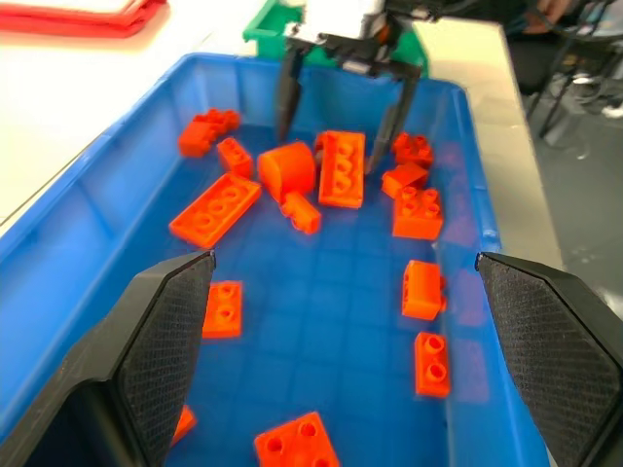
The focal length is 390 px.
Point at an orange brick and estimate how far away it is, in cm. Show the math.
Position in the image: (431, 352)
Edge pixels: (432, 334), (432, 395)
Span in pixels = 395 - 334 = 61 px
True span ≈ 3.0 cm
Distance from the camera = focal length * true span / span in pixels = 390 * 3.0 / 61 = 19.2 cm
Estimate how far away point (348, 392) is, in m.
0.188
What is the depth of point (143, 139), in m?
0.252
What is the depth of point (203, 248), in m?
0.240
